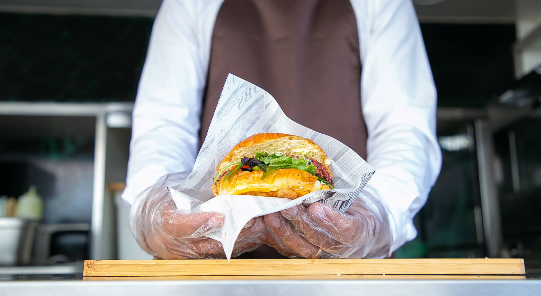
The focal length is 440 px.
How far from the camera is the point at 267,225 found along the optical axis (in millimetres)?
638

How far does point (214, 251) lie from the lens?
67 centimetres

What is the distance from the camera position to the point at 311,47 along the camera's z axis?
1.26 m

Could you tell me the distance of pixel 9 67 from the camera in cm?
276

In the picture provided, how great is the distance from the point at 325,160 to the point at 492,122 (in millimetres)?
2241

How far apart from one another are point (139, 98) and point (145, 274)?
0.68m

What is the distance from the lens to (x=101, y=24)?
2879 millimetres

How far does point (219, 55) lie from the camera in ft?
4.03

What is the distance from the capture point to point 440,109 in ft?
8.89

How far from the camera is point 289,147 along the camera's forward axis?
76 cm

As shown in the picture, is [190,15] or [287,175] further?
[190,15]

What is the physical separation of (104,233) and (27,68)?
4.02 ft

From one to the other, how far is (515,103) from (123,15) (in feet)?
7.98

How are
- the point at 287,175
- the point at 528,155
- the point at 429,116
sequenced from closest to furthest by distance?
the point at 287,175
the point at 429,116
the point at 528,155

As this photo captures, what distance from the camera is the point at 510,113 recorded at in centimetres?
250

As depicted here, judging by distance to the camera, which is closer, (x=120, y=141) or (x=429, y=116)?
(x=429, y=116)

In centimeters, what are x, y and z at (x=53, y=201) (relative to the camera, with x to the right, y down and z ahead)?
(-139, 35, 284)

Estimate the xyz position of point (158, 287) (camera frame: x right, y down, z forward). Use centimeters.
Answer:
(-11, 14, 45)

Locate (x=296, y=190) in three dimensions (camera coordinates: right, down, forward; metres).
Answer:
(0.04, 0.07, 0.67)

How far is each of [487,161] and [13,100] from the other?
2.89 metres

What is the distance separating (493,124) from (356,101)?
1.79 metres

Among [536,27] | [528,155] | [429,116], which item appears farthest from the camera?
[536,27]

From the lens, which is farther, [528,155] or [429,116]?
[528,155]
